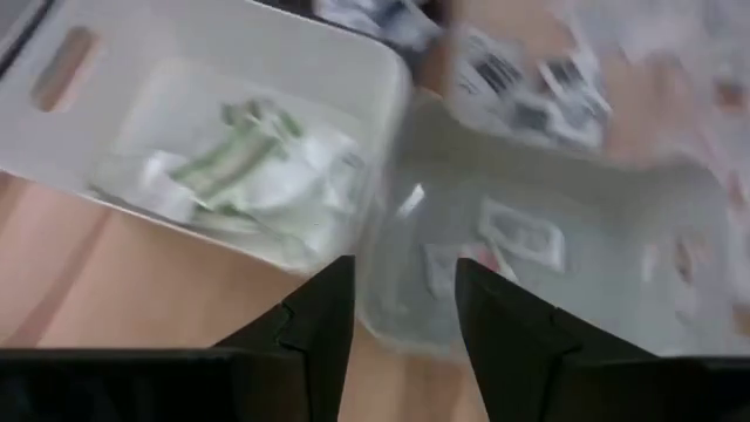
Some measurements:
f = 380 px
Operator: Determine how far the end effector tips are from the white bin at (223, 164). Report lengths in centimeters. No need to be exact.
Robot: 19
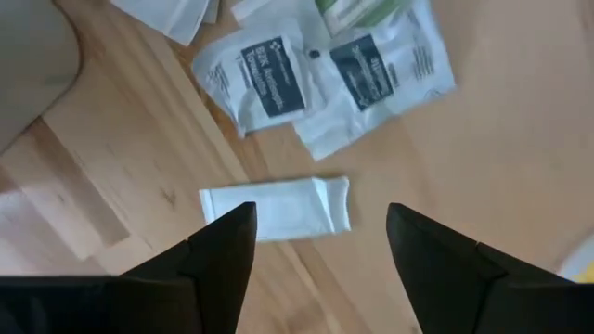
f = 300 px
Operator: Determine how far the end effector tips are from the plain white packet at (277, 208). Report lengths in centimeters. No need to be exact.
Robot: 7
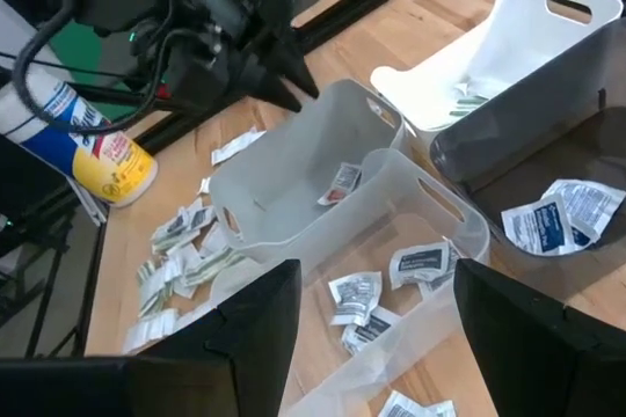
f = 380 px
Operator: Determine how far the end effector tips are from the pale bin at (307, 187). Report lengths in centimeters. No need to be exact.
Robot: 35
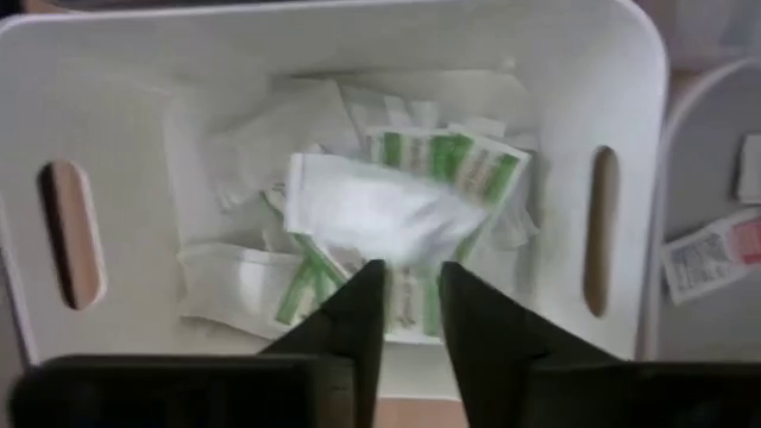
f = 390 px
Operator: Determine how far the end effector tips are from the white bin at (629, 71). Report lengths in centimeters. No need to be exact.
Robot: 8
